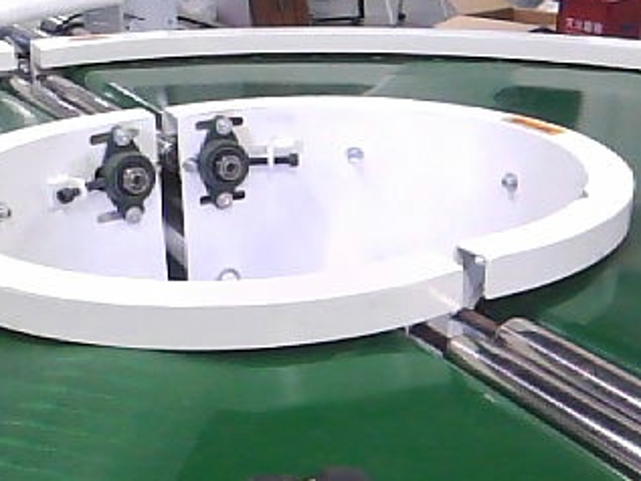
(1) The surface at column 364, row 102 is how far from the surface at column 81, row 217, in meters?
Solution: The straight-line distance between the surface at column 81, row 217 and the surface at column 364, row 102 is 0.35m.
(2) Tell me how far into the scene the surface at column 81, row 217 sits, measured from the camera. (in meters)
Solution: The surface at column 81, row 217 appears at a camera distance of 1.07m.
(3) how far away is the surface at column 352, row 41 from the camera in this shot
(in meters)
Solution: Along the camera's viewing axis, the surface at column 352, row 41 is 1.72m out.
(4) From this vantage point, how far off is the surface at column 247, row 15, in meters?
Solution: The surface at column 247, row 15 sits 2.14m from the camera.
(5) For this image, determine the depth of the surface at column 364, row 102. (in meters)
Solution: The z-distance from the camera to the surface at column 364, row 102 is 1.17m.
